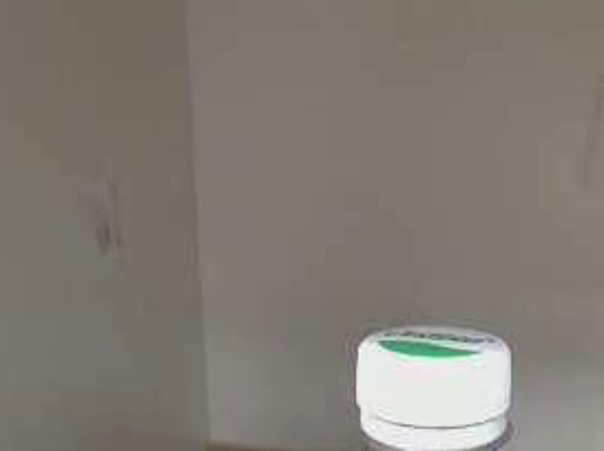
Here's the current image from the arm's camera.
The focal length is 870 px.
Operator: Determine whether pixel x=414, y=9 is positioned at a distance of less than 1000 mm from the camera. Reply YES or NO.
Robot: YES
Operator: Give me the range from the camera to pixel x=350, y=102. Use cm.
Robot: 63 cm
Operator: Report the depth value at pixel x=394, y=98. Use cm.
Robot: 62 cm
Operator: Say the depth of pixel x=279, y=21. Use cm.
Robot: 61 cm
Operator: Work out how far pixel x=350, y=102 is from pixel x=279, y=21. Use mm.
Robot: 74 mm
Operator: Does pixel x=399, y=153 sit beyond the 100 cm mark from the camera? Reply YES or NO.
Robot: NO
